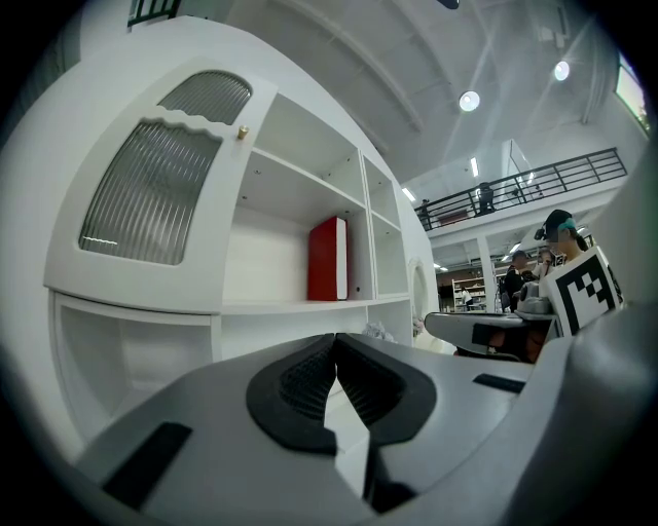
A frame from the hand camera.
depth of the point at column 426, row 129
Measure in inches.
117.0 in

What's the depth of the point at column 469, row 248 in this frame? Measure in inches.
155.3 in

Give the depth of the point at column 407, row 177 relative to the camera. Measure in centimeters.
419.8 cm

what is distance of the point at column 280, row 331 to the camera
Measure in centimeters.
47.9 cm

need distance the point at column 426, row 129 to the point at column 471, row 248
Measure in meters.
3.715 m

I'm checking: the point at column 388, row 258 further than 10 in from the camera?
yep

